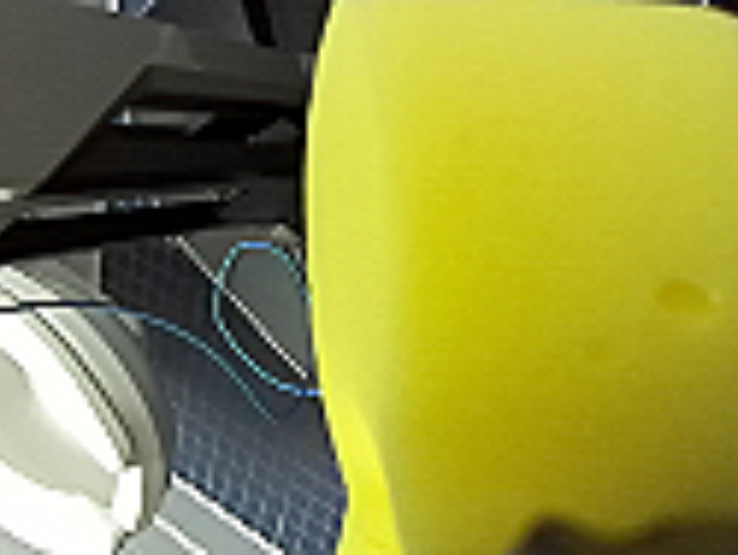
[request] Order the surface at (132,386) and the surface at (233,162) by distance to the camera: which is closest?
[reply] surface at (233,162)
[request] Order the surface at (191,528) and the surface at (126,439) by distance to the camera: which is closest?
[reply] surface at (126,439)
[request] Order the surface at (221,61) and the surface at (203,321) by distance to the camera: which is closest?
[reply] surface at (221,61)
[request] Tell me the distance from the viewpoint to the surface at (209,304). In cm, please.
[reply] 104.6
